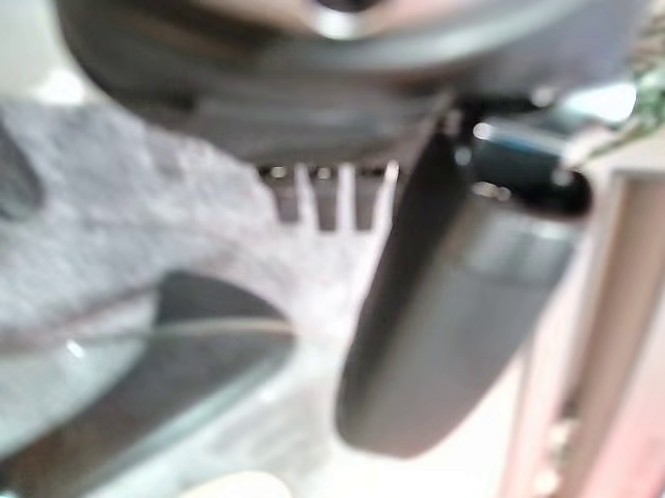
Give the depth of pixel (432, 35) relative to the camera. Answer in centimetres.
4.1 centimetres
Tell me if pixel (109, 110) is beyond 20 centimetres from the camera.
yes
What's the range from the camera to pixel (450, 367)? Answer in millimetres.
70 millimetres
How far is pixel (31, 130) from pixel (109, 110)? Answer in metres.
0.092 metres
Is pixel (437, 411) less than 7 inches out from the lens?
yes
